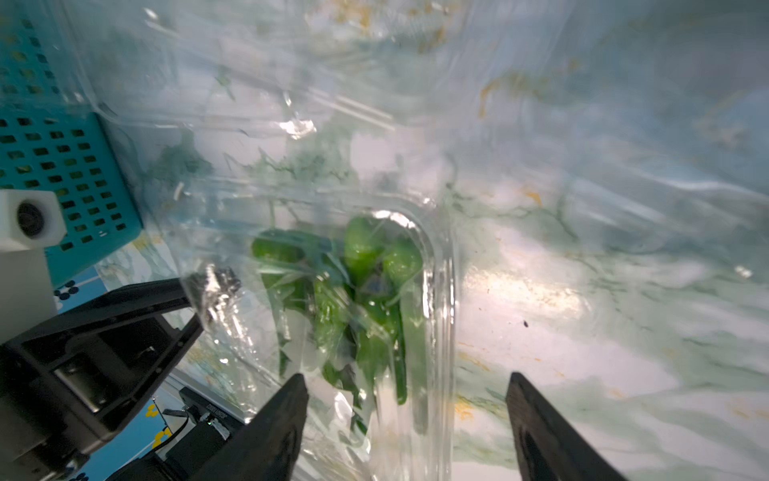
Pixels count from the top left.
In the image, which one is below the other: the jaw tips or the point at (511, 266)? the jaw tips
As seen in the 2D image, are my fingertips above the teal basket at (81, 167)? no
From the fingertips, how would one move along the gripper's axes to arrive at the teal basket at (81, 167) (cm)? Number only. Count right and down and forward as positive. -28.2, -3.2, 17.3
